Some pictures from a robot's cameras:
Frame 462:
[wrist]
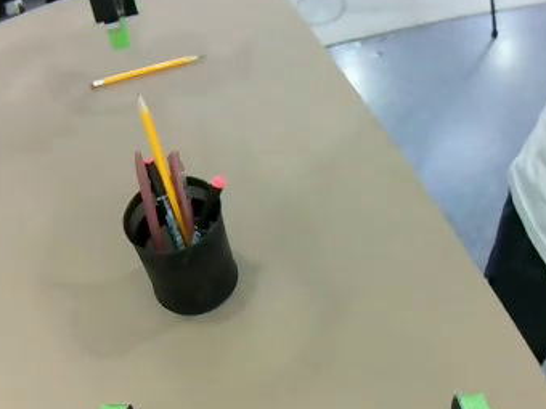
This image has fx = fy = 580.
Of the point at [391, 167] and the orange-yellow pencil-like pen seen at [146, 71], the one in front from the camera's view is the point at [391, 167].
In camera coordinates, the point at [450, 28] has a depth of 243.2 centimetres.
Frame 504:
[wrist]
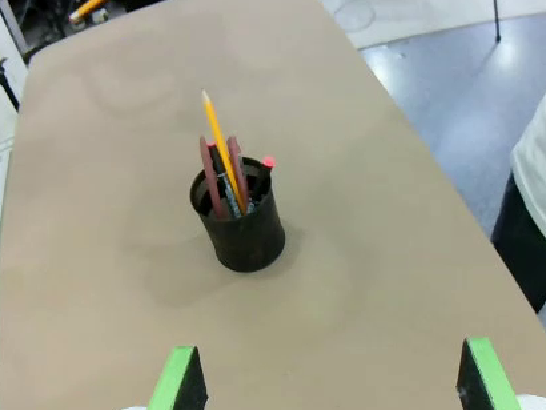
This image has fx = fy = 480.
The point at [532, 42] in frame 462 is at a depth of 233.8 centimetres.
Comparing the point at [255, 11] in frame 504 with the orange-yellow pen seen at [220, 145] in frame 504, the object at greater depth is the point at [255, 11] in frame 504.
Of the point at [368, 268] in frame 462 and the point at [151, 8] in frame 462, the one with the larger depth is the point at [151, 8] in frame 462.
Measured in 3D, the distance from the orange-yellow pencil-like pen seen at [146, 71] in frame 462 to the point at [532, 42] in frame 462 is 211.0 centimetres.
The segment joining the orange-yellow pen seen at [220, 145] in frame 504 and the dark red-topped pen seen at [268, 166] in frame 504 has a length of 5.2 centimetres.
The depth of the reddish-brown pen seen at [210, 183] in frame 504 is 49.0 centimetres.
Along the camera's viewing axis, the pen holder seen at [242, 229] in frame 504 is 46.9 centimetres out.
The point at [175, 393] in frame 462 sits 47.4 centimetres from the camera.
